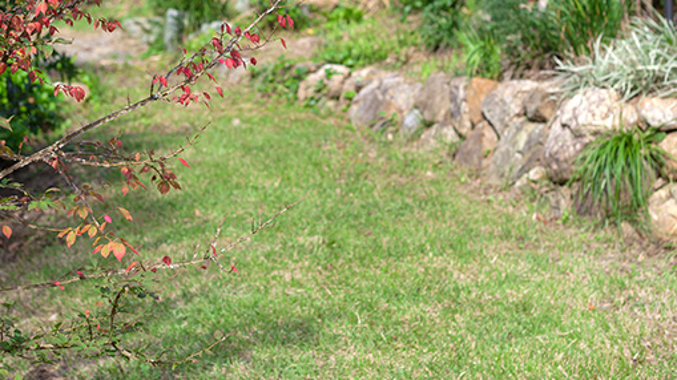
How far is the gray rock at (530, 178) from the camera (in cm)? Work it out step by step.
Opposite edges: (512, 186), (547, 176)
Real span: about 21.3 cm
Span in pixels = sqrt((547 - 512)^2 + (186 - 176)^2) = 36 px
Focal length: about 860 px
Distance = focal length * real span / span in pixels = 860 * 21.3 / 36 = 508.8 cm
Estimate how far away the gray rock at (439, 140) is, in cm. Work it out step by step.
Opposite edges: (418, 140), (460, 140)
Real span: about 28.6 cm
Span in pixels = 460 - 418 = 42 px
Distance = focal length * real span / span in pixels = 860 * 28.6 / 42 = 585.6 cm
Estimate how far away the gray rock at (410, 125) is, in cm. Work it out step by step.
Opposite edges: (399, 133), (421, 114)
Real span: about 20.6 cm
Span in pixels = sqrt((421 - 399)^2 + (133 - 114)^2) = 29 px
Distance = focal length * real span / span in pixels = 860 * 20.6 / 29 = 610.9 cm
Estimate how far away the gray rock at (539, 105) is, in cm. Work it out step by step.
Opposite edges: (541, 84), (541, 122)
Real span: about 22.6 cm
Span in pixels = 122 - 84 = 38 px
Distance = focal length * real span / span in pixels = 860 * 22.6 / 38 = 511.5 cm
